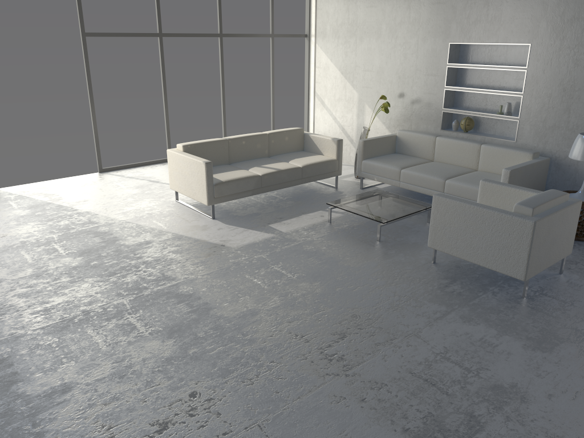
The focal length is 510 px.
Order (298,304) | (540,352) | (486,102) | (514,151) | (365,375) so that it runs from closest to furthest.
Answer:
(365,375)
(540,352)
(298,304)
(514,151)
(486,102)

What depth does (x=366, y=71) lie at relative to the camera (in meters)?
6.69

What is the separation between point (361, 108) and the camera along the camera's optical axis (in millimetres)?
6895

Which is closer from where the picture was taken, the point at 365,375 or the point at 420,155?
the point at 365,375

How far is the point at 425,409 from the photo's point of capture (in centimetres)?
250

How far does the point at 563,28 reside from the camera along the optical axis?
15.6 feet

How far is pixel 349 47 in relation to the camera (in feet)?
22.4

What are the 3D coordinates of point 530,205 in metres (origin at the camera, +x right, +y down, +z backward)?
(1.63, -0.10, -3.45)

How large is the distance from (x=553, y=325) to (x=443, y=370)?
96 centimetres

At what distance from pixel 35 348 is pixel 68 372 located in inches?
14.1

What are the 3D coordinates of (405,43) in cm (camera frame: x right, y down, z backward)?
(137, -213, -614)

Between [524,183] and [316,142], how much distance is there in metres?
2.43

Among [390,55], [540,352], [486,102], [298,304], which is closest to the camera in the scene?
[540,352]

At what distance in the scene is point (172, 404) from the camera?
253 cm

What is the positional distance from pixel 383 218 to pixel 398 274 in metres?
0.78

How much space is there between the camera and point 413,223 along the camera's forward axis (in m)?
5.00

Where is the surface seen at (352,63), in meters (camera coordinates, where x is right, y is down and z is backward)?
(0.82, -2.10, -6.84)

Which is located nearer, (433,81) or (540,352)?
(540,352)

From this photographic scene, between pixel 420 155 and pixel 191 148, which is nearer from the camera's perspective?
pixel 191 148

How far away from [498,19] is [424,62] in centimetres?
99

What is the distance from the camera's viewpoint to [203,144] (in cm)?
545

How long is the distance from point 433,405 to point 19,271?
3.21 metres

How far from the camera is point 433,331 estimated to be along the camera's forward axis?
316cm
